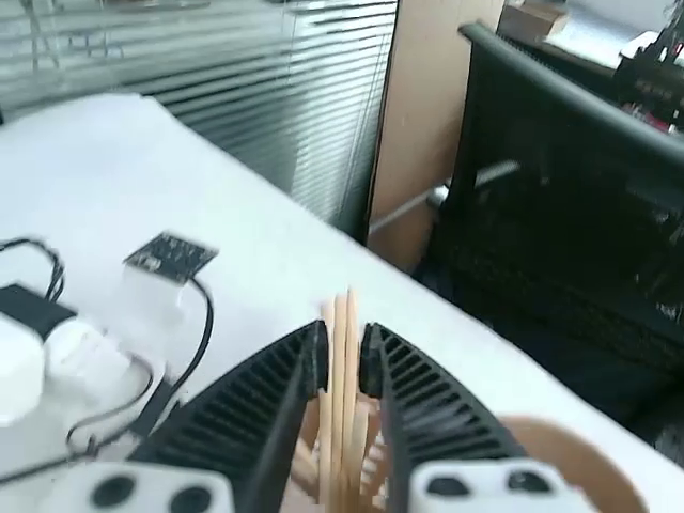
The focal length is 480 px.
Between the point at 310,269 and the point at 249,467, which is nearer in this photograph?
the point at 249,467

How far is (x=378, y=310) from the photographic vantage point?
468 mm

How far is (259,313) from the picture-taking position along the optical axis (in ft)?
1.421

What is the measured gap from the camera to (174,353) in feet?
1.264

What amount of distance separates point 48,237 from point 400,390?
1.488 feet

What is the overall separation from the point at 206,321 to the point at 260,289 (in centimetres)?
6.2

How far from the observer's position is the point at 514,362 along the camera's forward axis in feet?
1.499

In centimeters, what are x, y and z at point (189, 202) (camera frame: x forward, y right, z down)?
(52.7, -17.7, -5.9)

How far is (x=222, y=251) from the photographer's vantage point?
0.482 metres

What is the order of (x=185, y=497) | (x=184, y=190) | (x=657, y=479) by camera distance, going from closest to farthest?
(x=185, y=497) → (x=657, y=479) → (x=184, y=190)

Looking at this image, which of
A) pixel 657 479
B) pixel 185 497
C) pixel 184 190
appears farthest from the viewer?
pixel 184 190

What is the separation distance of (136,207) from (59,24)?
294 mm

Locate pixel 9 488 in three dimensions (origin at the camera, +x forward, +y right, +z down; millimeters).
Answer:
(290, -209, 142)

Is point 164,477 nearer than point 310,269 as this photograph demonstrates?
Yes

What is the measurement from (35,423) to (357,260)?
311 millimetres

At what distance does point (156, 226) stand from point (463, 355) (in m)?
0.328

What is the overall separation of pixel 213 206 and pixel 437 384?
467 mm

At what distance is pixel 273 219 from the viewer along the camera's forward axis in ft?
1.756

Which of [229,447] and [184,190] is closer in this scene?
[229,447]

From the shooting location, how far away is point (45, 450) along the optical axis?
313 millimetres

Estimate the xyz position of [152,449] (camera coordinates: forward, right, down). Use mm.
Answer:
(83, -34, 33)

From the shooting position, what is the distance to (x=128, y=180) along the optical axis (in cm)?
53.3

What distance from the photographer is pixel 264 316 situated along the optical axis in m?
0.432
